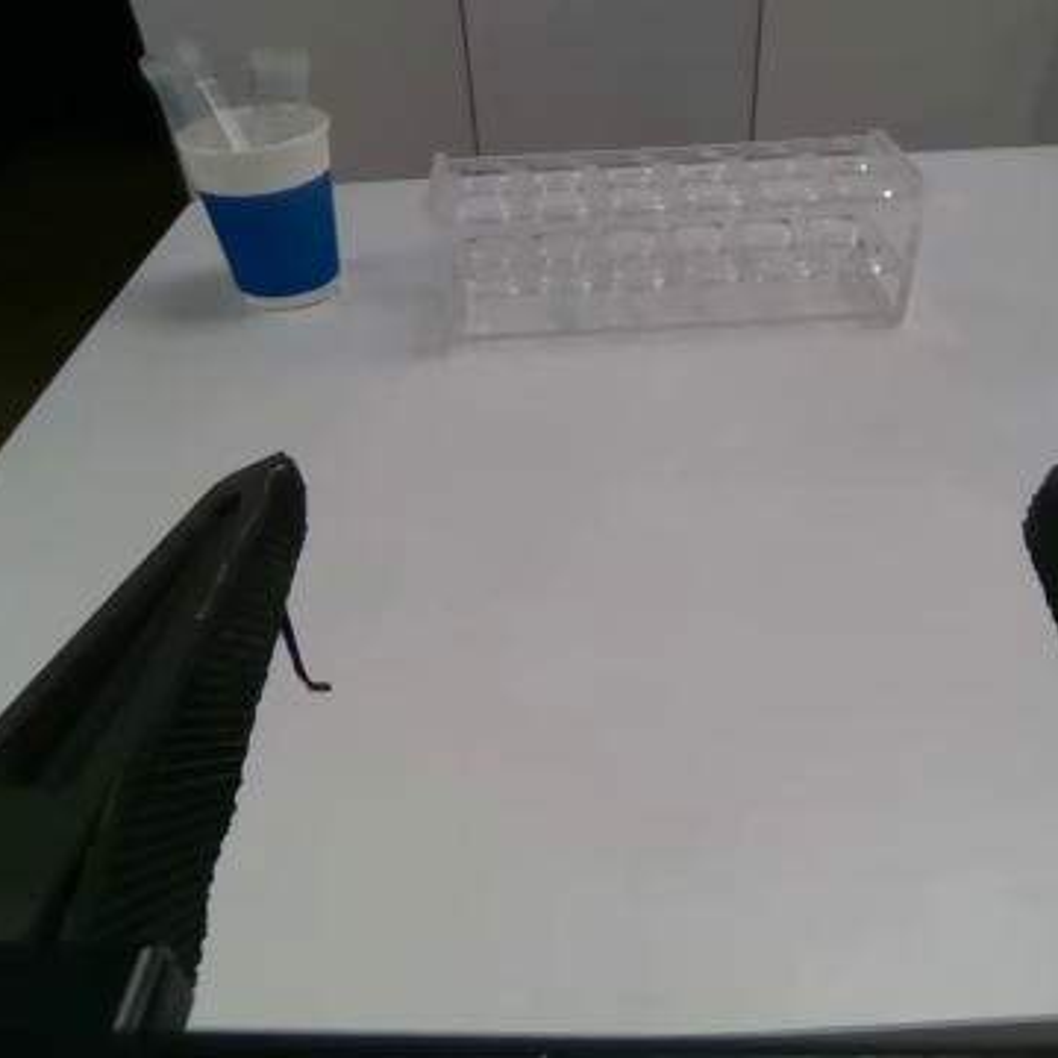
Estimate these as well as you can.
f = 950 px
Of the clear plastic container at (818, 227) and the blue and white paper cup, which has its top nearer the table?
the clear plastic container
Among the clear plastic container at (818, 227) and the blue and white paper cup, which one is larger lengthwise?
the clear plastic container
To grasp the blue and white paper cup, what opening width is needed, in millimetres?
61 millimeters
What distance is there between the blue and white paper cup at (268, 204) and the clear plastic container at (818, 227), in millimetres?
277 millimeters
